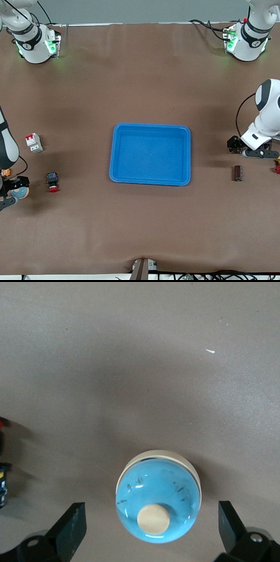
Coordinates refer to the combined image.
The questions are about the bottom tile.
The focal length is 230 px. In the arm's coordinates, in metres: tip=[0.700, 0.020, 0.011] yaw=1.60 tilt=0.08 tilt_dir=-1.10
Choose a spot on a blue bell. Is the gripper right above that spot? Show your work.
Blue bell: pixel (158, 504)
Going straight down, the gripper lands at: (151, 505)
Gap right in the picture ~ 0.007 m
Gap up in the picture ~ 0.013 m
Picture right, in the arm's axes = (cos(yaw), sin(yaw)) = (cos(1.60), sin(1.60)) = (-0.029, 1.000)
Picture up, in the arm's axes = (-sin(yaw), cos(yaw)) = (-1.000, -0.029)
Move = gap right * picture right + gap up * picture up = 0.007 * (-0.029, 1.000) + 0.013 * (-1.000, -0.029) = (-0.013, 0.007) m
Target = tip + move = (0.700, 0.020) + (-0.013, 0.007) = (0.687, 0.027) m
Distance to move = sqrt((-0.013)**2 + 0.007**2) = 0.015 m
Lined up (within 0.02 m)? 0.015 < 0.02, so yes
